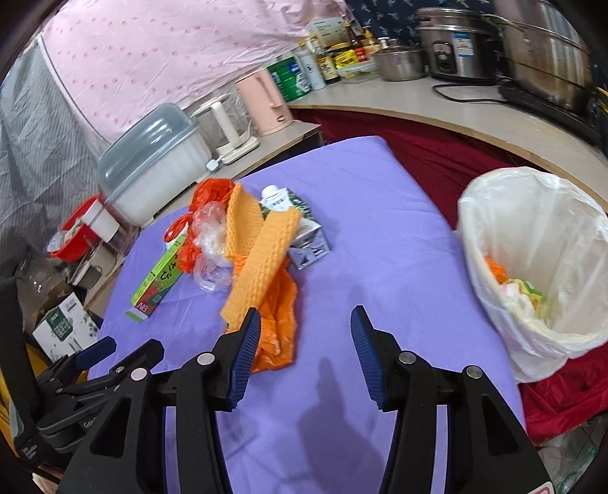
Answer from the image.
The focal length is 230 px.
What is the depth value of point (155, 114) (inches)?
~22 in.
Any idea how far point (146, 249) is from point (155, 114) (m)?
~0.47 m.
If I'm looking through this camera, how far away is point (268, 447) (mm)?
~154 mm.
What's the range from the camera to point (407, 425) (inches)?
~2 in.
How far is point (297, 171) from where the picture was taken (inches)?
~17 in.
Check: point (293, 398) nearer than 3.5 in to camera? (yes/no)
No.
